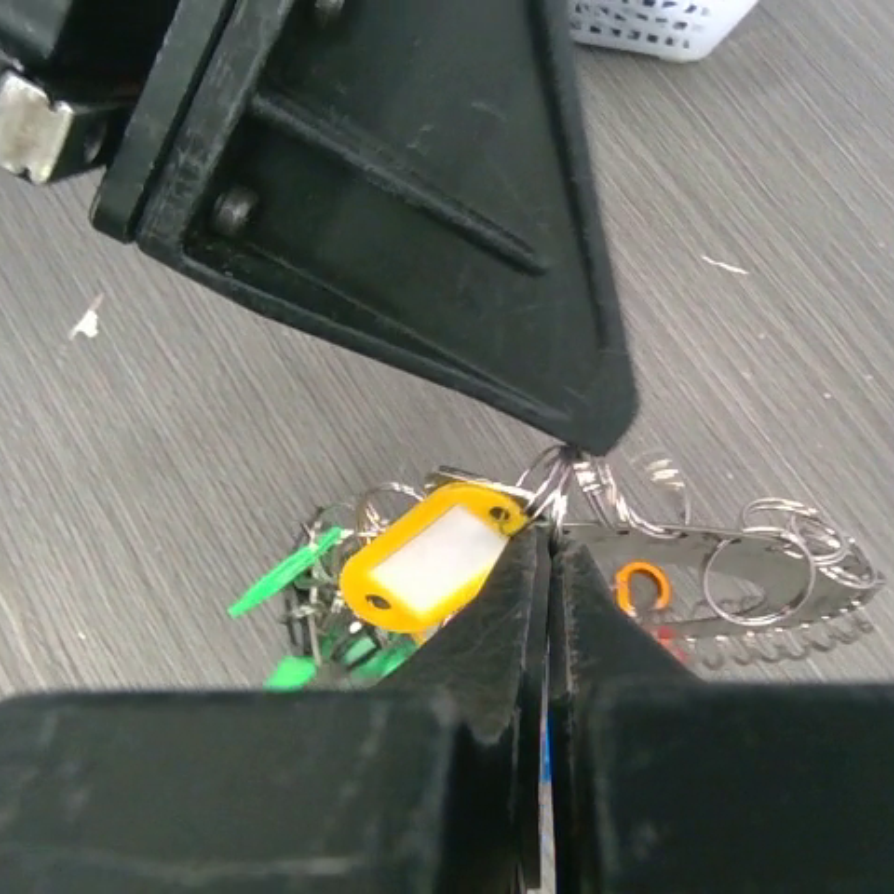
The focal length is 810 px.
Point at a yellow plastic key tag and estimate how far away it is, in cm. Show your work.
Pixel: (414, 576)
Opposite edges: (362, 617), (511, 497)
Apparent span = sqrt((511 - 362)^2 + (617 - 497)^2) = 191 px
True span ≈ 3.4 cm
Distance = focal length * true span / apparent span = 810 * 3.4 / 191 = 14.4 cm
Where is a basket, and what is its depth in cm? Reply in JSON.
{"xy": [649, 36], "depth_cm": 42.8}
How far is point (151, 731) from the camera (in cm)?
3.3
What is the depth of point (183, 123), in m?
0.093
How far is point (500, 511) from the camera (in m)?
0.150
